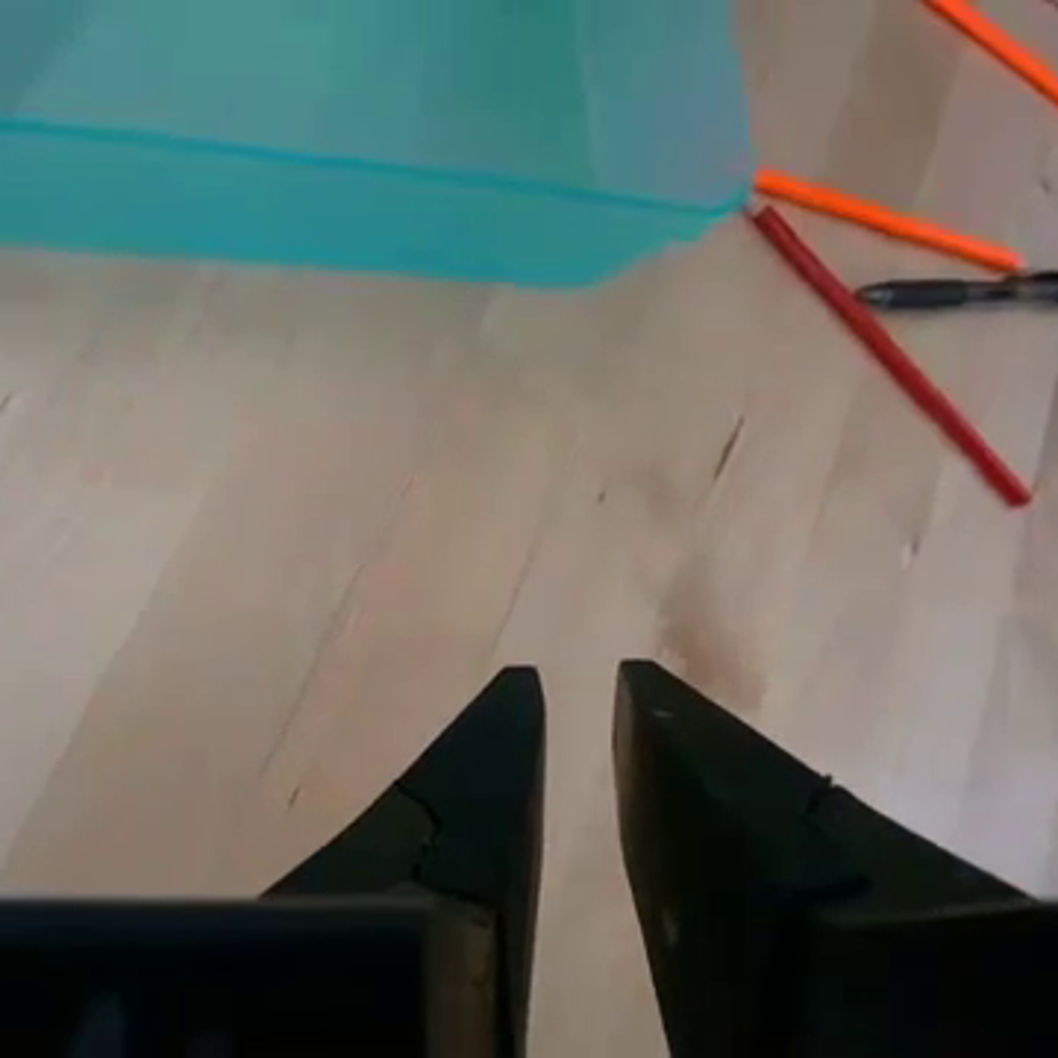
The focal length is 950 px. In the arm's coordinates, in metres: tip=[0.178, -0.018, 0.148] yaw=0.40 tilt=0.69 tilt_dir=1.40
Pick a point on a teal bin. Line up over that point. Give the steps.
Teal bin: pixel (430, 136)
Going straight down, the gripper lands at: (268, 730)
Offset right in the picture ≈ 0.044 m
Offset up in the picture ≈ 0.191 m
Picture right, in the arm's axes = (cos(yaw), sin(yaw)) = (cos(0.40), sin(0.40)) = (0.921, 0.389)
Picture up, in the arm's axes = (-sin(yaw), cos(yaw)) = (-0.389, 0.921)
Move = offset right × picture right + offset up × picture up = 0.044 × (0.921, 0.389) + 0.191 × (-0.389, 0.921) = (-0.034, 0.193) m
New position = tip + move = (0.178, -0.018) + (-0.034, 0.193) = (0.144, 0.175) m
Length of the move = √((-0.034)² + 0.193²) = 0.196 m
Lined up before moving (within 0.02 m)? 0.196 ≥ 0.02, so no
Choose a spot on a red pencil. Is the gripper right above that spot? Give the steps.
Red pencil: pixel (771, 224)
Going straight down, the gripper lands at: (268, 730)
Offset right in the picture ≈ 0.179 m
Offset up in the picture ≈ 0.187 m
Picture right, in the arm's axes = (cos(yaw), sin(yaw)) = (cos(0.40), sin(0.40)) = (0.921, 0.389)
Picture up, in the arm's axes = (-sin(yaw), cos(yaw)) = (-0.389, 0.921)
Move = offset right × picture right + offset up × picture up = 0.179 × (0.921, 0.389) + 0.187 × (-0.389, 0.921) = (0.092, 0.242) m
New position = tip + move = (0.178, -0.018) + (0.092, 0.242) = (0.270, 0.224) m
Length of the move = √(0.092² + 0.242²) = 0.259 m
Lined up (within 0.02 m)? 0.259 ≥ 0.02, so no
